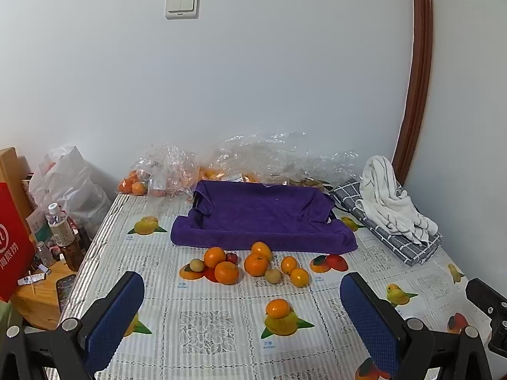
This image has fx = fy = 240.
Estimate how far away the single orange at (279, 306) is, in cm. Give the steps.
True span ≈ 3.6 cm
Opposite edges: (268, 316), (287, 301)
Span in pixels = √((287 − 268)² + (316 − 301)²) = 24 px
Depth = focal length × true span / span in pixels = 240 × 3.6 / 24 = 36.0 cm
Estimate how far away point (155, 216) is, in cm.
52.5
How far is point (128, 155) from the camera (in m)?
0.66
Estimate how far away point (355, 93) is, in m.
0.63
